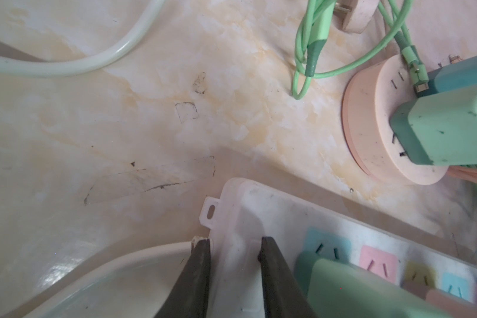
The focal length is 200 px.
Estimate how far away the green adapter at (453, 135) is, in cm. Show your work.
Physical span ~ 4.4 cm
Edge pixels: (451, 90), (455, 164)
Span in pixels = sqrt((455 - 451)**2 + (164 - 90)**2) = 74 px
Depth = focal length * physical span / span in pixels = 200 * 4.4 / 74 = 11.9 cm
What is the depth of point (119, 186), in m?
0.106
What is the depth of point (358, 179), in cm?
16.8
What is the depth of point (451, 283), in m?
0.145
